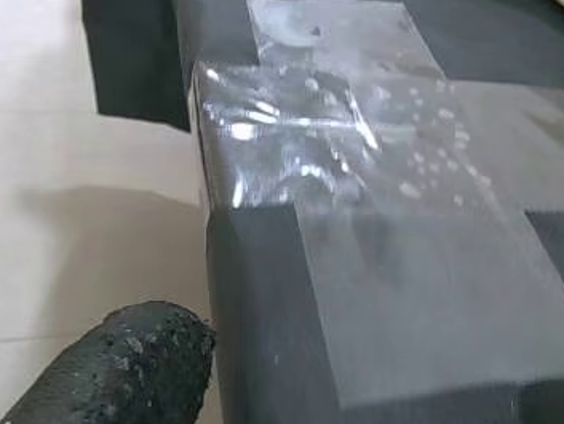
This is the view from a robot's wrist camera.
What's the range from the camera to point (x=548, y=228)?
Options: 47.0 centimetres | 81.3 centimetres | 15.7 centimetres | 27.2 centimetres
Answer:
15.7 centimetres
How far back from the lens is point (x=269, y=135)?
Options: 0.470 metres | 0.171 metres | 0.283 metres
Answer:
0.171 metres
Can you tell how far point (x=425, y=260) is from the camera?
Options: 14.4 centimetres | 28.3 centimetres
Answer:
14.4 centimetres
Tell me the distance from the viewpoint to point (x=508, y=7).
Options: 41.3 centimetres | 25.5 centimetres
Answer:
25.5 centimetres
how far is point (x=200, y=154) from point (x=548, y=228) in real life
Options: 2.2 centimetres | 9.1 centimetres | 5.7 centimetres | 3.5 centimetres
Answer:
9.1 centimetres
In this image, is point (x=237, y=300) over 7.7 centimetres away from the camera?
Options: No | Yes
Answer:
Yes
